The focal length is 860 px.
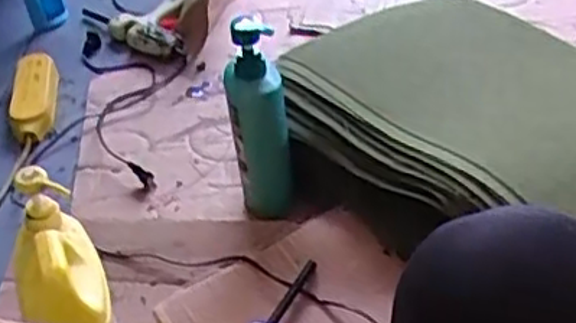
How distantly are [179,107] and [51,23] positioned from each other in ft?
1.113

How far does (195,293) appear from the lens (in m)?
0.963

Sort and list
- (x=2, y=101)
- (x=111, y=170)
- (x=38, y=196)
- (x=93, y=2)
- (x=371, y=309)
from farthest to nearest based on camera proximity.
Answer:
(x=93, y=2) → (x=2, y=101) → (x=111, y=170) → (x=371, y=309) → (x=38, y=196)

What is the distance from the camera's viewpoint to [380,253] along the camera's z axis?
98.2 centimetres

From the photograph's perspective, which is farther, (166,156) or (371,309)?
(166,156)

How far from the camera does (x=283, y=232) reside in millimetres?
1004

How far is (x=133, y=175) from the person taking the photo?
44.84 inches

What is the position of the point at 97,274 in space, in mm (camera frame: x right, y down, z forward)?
(-173, 103, 782)

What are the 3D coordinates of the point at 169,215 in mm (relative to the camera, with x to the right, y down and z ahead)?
(-148, 68, 1080)

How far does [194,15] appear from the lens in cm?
134.4

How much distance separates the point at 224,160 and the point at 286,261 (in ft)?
0.757

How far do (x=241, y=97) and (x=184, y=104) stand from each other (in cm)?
34.0

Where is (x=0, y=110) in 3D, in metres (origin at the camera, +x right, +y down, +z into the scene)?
(-0.428, -0.076, 1.299)

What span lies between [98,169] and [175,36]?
28.2cm

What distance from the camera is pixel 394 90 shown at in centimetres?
98.3

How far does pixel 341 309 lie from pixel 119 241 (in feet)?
0.974

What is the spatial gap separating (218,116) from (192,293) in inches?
12.79

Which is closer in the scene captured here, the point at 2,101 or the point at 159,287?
the point at 159,287

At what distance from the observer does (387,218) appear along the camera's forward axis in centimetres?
95.7

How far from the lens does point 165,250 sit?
3.409 feet

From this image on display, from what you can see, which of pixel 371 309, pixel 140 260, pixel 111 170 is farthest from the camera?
pixel 111 170

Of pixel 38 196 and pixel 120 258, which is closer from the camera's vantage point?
pixel 38 196

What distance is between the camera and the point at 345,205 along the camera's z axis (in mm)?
1018
